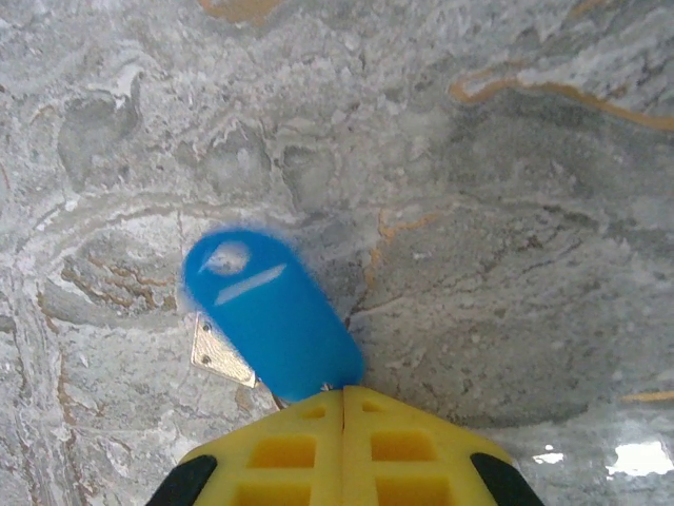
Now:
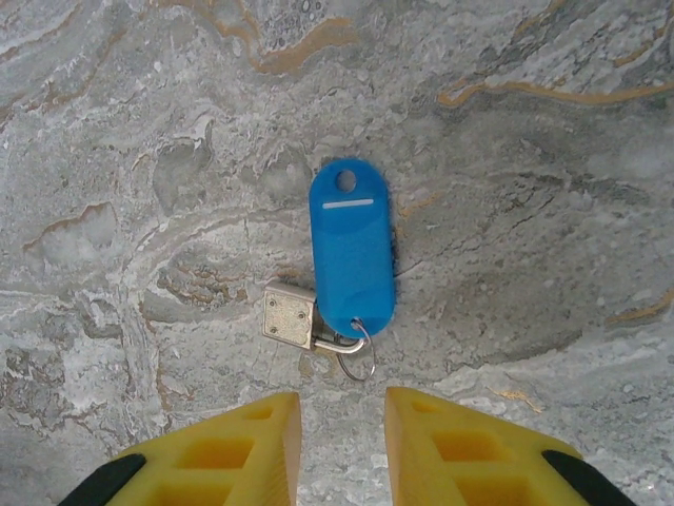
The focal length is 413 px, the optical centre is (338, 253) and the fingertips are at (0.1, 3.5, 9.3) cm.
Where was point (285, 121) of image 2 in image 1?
[241, 90]
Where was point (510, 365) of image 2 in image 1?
[494, 431]
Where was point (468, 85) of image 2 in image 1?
[493, 78]
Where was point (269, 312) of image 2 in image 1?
[201, 338]
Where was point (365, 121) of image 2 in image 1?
[349, 106]
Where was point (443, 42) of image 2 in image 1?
[469, 13]
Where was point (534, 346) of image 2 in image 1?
[527, 414]
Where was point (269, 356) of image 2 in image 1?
[199, 380]
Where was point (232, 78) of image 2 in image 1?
[171, 18]
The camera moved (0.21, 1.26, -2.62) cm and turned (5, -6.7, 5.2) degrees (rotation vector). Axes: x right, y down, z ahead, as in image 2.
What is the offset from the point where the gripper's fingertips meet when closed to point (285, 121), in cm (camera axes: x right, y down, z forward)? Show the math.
In image 1: (241, 90)
Lens distortion: small
With the camera's turn undone = (241, 90) rotated by (-5, 6.7, -5.2) degrees = (281, 140)
Disparity in y = 140 - 121 = 19 px
Pixels from centre = 140 - 253 = -113 px
Depth = (focal length * move down - pixels from centre * move ahead) / disparity = (413 * 1.26 - (-113) * (-2.62)) / 19 = (520.38 - 296.06) / 19 = 224.32 / 19 = 11.8 cm
Right of the camera = (x - centre x) * depth / focal length = (285 - 338) * 11.8 / 413 = -1.5 cm
Down from the camera = (y - centre y) * depth / focal length = (121 - 253) * 11.8 / 413 = -3.8 cm
From the fingertips = (right, down, depth) - fingertips = (-1.5, -3.8, 11.8) - (0.1, 3.5, 9.3) = (-1.6, -7.3, 2.5) cm
If I closed now, would that point be between the fingertips? no
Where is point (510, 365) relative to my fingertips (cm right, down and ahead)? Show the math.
In image 1: (494, 431)
Lens distortion: small
With the camera's turn undone = (494, 431) rotated by (-5, 6.7, -5.2) degrees = (580, 468)
Disparity in y = 468 - 365 = 103 px
Pixels from centre = 468 - 253 = 215 px
Depth = (focal length * move down - pixels from centre * move ahead) / disparity = (413 * 1.26 - 215 * (-2.62)) / 103 = (520.38 - (-563.3)) / 103 = 1083.68 / 103 = 10.5 cm
Right of the camera = (x - centre x) * depth / focal length = (510 - 338) * 10.5 / 413 = 4.4 cm
Down from the camera = (y - centre y) * depth / focal length = (365 - 253) * 10.5 / 413 = 2.8 cm
From the fingertips = (right, down, depth) - fingertips = (4.4, 2.8, 10.5) - (0.1, 3.5, 9.3) = (4.3, -0.7, 1.2) cm
If I closed now, would that point be between the fingertips? maybe
